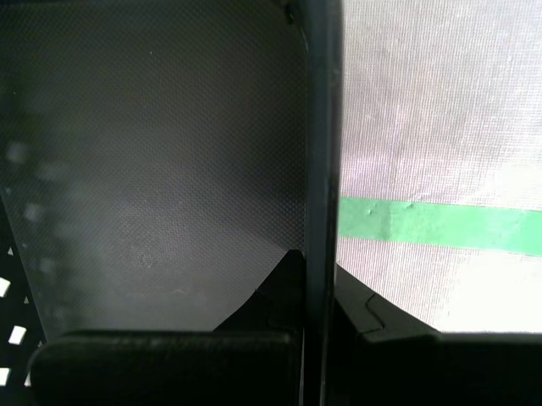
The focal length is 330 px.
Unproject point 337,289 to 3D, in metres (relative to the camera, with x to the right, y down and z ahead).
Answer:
(0.014, 0.020, 0.075)

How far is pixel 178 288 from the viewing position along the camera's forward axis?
157mm

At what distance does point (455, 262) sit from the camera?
0.477ft

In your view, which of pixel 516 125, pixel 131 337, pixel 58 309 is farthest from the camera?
pixel 58 309

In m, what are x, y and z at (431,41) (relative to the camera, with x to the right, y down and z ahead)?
(0.060, -0.064, 0.126)

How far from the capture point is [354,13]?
128 mm

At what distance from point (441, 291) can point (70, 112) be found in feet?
0.612

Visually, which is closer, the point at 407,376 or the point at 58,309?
the point at 407,376

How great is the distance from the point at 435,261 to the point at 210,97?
4.78 inches

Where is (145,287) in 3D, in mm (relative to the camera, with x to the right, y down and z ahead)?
(-65, 41, 161)

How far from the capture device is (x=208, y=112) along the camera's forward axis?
0.132 metres

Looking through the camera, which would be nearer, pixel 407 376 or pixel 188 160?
pixel 407 376

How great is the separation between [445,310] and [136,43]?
0.586ft

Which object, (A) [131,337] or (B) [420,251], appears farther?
(B) [420,251]

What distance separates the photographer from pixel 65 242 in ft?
0.534

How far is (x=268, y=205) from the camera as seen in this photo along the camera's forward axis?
0.447ft

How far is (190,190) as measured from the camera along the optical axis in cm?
14.2

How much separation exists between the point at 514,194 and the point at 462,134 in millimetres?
33

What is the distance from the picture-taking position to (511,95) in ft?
0.411

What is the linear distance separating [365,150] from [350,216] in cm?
3.0

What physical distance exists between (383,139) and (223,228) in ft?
0.259

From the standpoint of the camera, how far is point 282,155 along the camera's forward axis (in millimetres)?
130

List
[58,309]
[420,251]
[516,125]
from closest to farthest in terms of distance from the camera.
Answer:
1. [516,125]
2. [420,251]
3. [58,309]
